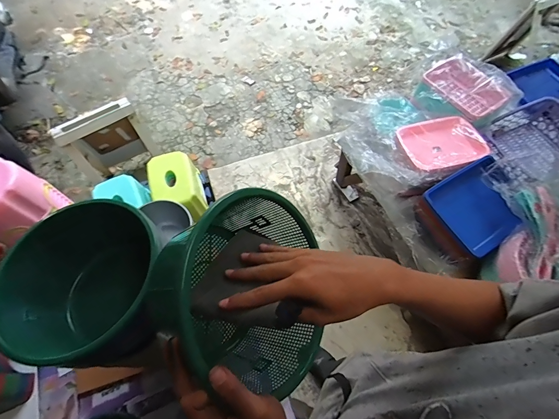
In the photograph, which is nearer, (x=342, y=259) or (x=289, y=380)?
(x=342, y=259)

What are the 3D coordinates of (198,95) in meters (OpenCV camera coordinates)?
(-0.560, -0.790, 2.071)

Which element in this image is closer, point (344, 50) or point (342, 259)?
point (342, 259)

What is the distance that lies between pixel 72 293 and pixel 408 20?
9.090ft

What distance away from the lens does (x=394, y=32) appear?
231.0cm

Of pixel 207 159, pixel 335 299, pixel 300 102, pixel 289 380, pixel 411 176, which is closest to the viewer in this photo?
pixel 335 299

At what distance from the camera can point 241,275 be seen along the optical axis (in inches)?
14.47

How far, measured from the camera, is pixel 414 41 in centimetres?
222.0

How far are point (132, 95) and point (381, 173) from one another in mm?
1784

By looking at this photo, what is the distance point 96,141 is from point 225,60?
1.18 m

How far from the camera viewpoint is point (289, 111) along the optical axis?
2.00 m

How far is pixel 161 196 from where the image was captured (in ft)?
3.39

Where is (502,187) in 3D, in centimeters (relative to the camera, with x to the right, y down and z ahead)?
(71.5, -7.1, 96.0)

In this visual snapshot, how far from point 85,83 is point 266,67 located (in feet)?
4.07

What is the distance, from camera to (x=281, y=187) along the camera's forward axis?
1.73 m

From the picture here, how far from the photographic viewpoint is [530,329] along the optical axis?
302 mm

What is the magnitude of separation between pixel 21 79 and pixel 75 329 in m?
2.31

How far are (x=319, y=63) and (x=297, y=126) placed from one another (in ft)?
2.19

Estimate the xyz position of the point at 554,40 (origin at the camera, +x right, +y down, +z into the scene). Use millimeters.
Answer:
(1798, -1108, 1964)

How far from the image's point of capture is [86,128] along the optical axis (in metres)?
1.24

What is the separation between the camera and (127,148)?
1.71 metres

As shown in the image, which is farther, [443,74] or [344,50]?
[344,50]

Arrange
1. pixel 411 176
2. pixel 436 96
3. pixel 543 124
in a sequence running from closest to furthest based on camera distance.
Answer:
pixel 411 176, pixel 436 96, pixel 543 124
